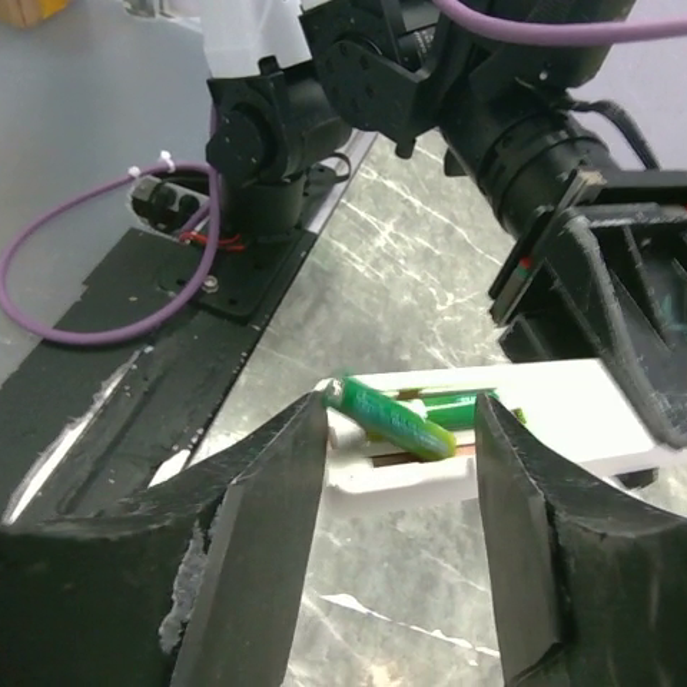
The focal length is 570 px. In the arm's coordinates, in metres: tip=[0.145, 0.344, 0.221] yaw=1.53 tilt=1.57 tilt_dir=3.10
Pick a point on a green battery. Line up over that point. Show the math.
Green battery: at (387, 415)
Where the gripper would land: (398, 410)
Error right in the picture ≈ -0.003 m
Error up in the picture ≈ -0.002 m
Picture right, in the arm's axes = (cos(yaw), sin(yaw)) = (cos(1.53), sin(1.53)) = (0.041, 0.999)
Picture up, in the arm's axes = (-sin(yaw), cos(yaw)) = (-0.999, 0.041)
Move = error right · picture right + error up · picture up = -0.003 · (0.041, 0.999) + (-0.002) · (-0.999, 0.041) = (0.002, -0.003) m
Goal = tip + move = (0.145, 0.344) + (0.002, -0.003) = (0.147, 0.341) m
Length of the move = √(0.002² + (-0.003)²) = 0.004 m
Lined up before the move (within 0.02 m)? 0.004 < 0.02, so yes
